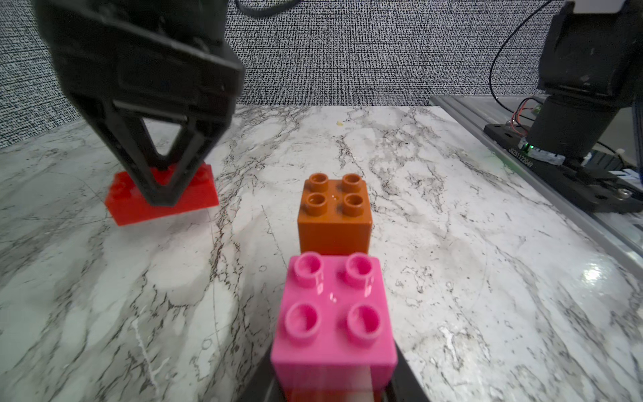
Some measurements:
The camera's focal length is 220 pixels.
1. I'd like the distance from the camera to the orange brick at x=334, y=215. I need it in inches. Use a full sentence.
From the lens, the orange brick at x=334, y=215 is about 3.7in away.
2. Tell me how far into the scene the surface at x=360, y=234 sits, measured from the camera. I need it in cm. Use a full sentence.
In camera coordinates, the surface at x=360, y=234 has a depth of 9.2cm.
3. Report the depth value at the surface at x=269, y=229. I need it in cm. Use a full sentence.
The depth of the surface at x=269, y=229 is 17.4cm.
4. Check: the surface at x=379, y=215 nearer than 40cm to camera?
yes
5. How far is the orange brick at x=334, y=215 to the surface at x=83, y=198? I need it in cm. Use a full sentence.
In the real scene, the orange brick at x=334, y=215 and the surface at x=83, y=198 are separated by 24.3cm, point to point.
